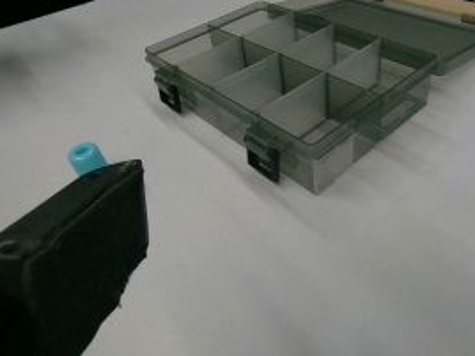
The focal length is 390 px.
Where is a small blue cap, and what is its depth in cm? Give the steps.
Location: (85, 156)
Endpoints: (72, 163), (99, 152)
Size in the image = √((99 − 72)² + (163 − 152)²) = 29 px
True size ≈ 1.6 cm
Distance from the camera = focal length × true size ÷ size in the image = 390 × 1.6 ÷ 29 = 21.5 cm
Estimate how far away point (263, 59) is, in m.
0.31
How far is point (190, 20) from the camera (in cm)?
47.2
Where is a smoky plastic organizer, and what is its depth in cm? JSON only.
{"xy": [305, 71], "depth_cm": 28.2}
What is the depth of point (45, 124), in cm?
32.8
